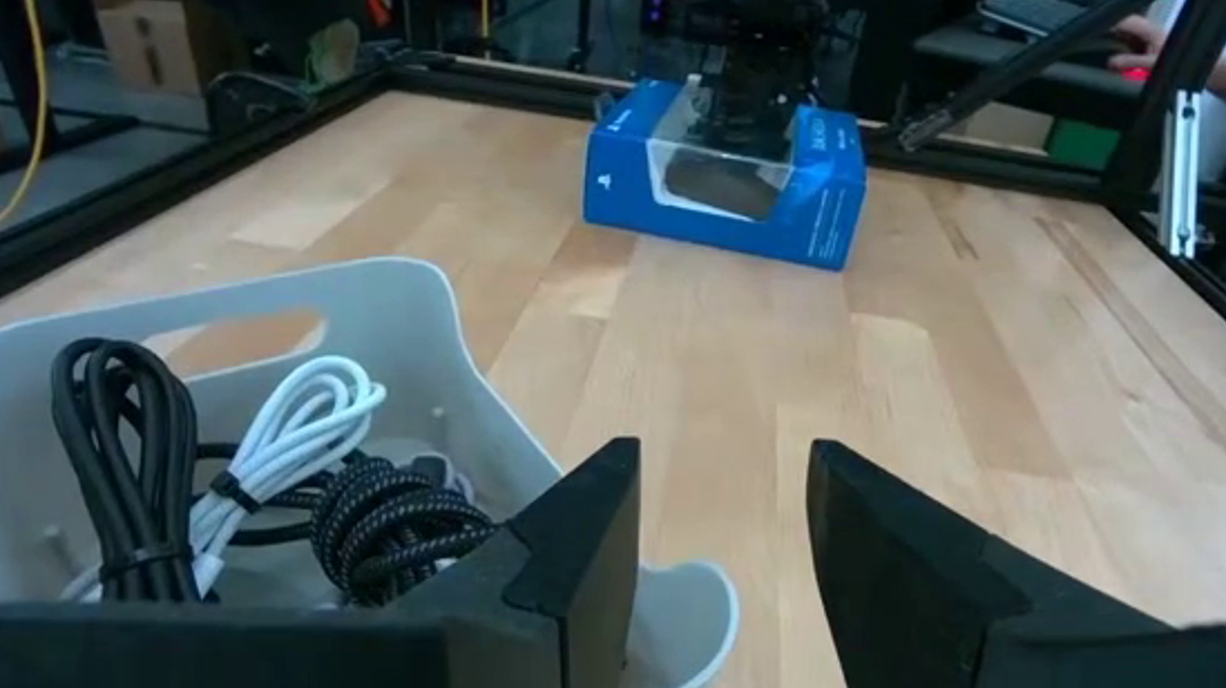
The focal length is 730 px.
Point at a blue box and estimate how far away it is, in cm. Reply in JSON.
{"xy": [769, 206], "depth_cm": 50.2}
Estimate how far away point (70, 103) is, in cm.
349.6
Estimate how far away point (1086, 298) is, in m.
0.535
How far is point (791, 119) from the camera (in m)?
0.561
